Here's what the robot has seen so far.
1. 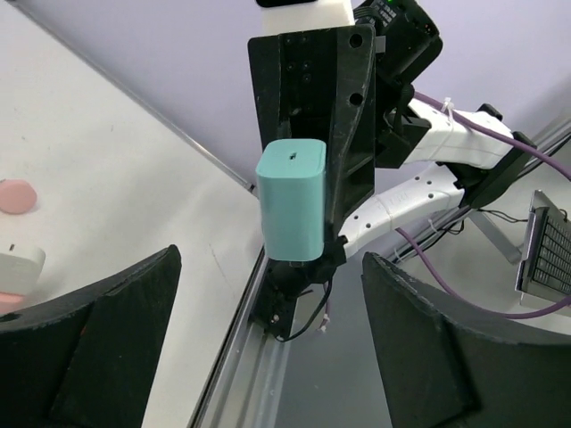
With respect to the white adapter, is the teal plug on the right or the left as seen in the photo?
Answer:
right
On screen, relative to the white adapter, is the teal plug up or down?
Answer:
up
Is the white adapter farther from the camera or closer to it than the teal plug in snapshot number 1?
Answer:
farther
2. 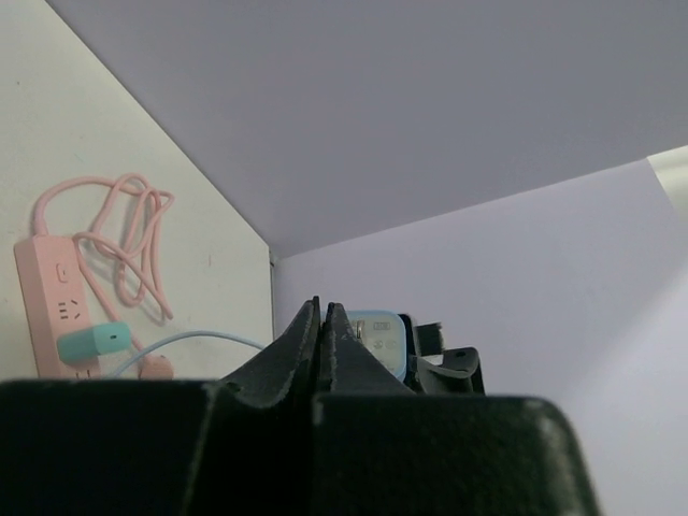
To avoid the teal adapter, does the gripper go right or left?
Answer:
right
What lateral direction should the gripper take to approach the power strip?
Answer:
left
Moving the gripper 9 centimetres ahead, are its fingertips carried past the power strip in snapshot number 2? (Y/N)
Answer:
N
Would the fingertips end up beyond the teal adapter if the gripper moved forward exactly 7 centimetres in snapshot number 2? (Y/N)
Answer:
N
